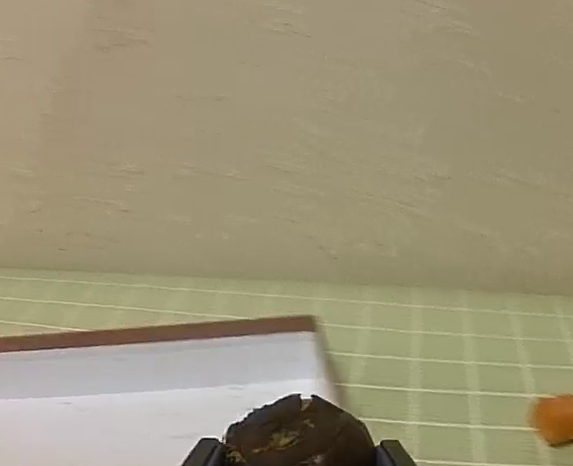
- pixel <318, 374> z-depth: 37 centimeters
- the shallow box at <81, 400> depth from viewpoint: 38 centimeters
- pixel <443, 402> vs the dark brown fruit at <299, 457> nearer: the dark brown fruit at <299, 457>
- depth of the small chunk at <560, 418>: 31 centimeters
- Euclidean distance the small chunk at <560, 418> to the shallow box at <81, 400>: 29 centimeters
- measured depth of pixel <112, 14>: 51 centimeters
